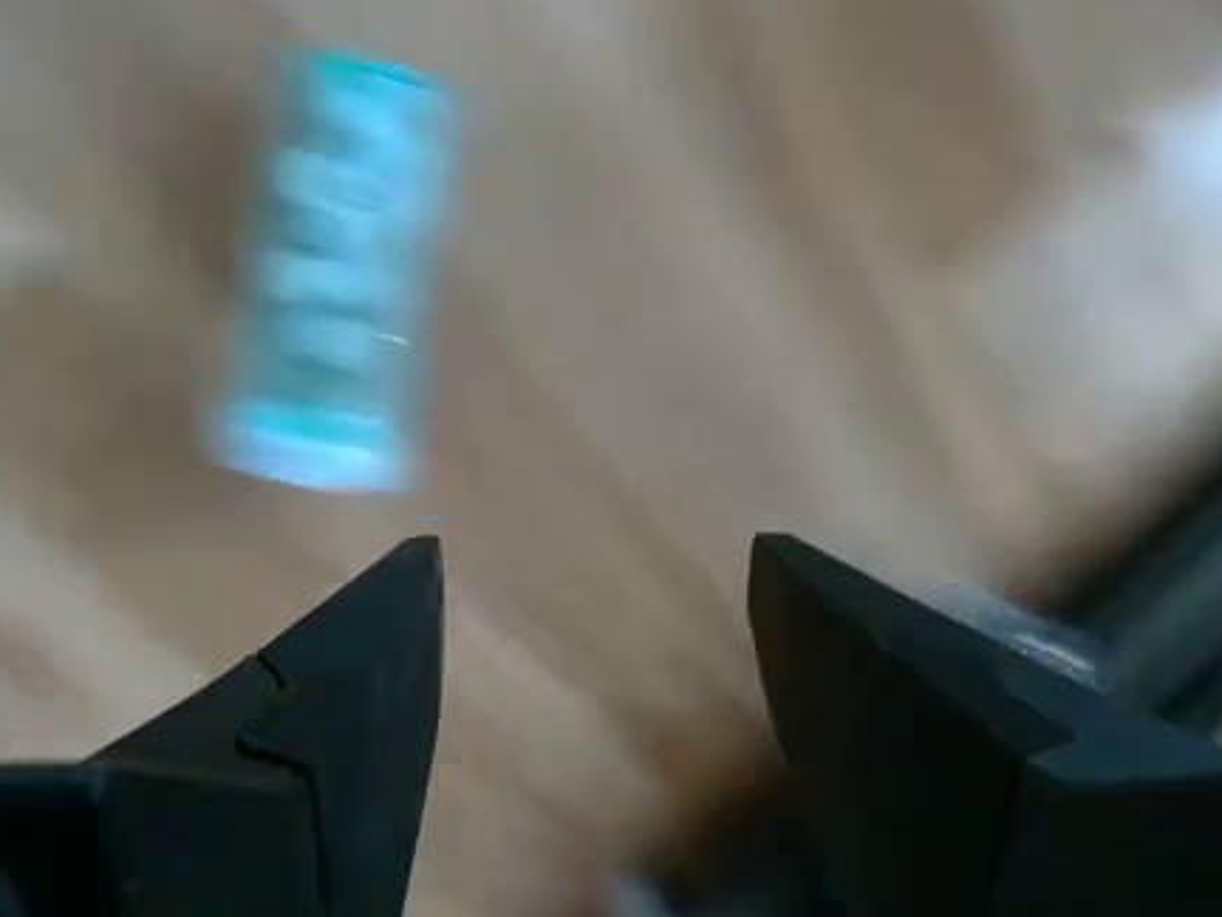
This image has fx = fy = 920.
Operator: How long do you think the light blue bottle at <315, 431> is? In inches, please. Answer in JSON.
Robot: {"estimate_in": 2.8}
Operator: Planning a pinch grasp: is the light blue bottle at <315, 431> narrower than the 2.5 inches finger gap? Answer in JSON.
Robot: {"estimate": true}
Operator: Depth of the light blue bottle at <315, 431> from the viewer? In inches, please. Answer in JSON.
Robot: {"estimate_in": 6.3}
